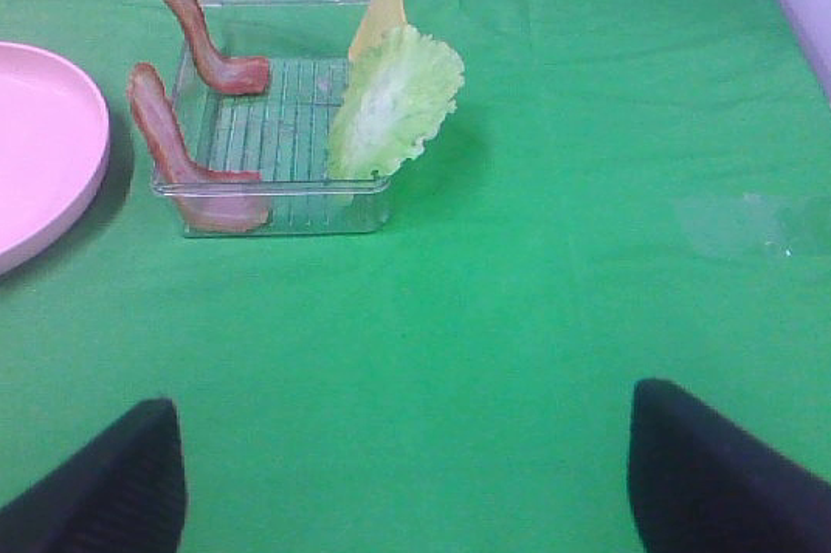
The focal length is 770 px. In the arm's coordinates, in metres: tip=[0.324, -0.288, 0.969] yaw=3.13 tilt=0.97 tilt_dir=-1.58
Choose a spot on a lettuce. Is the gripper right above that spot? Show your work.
Lettuce: at (403, 84)
Where the gripper would land: below the image
Gap right in the image ≈ 0.012 m
Gap up in the image ≈ 0.287 m
Image right, in the arm's axes = (cos(yaw), sin(yaw)) = (cos(3.13), sin(3.13)) = (-1.000, 0.012)
Image up, in the arm's axes = (-sin(yaw), cos(yaw)) = (-0.012, -1.000)
Move = gap right × image right + gap up × image up = 0.012 × (-1.000, 0.012) + 0.287 × (-0.012, -1.000) = (-0.015, -0.287) m
New position = tip + move = (0.324, -0.288) + (-0.015, -0.287) = (0.309, -0.575) m
Length of the move = √((-0.015)² + (-0.287)²) = 0.287 m
Lined up (within 0.02 m)? 0.287 ≥ 0.02, so no
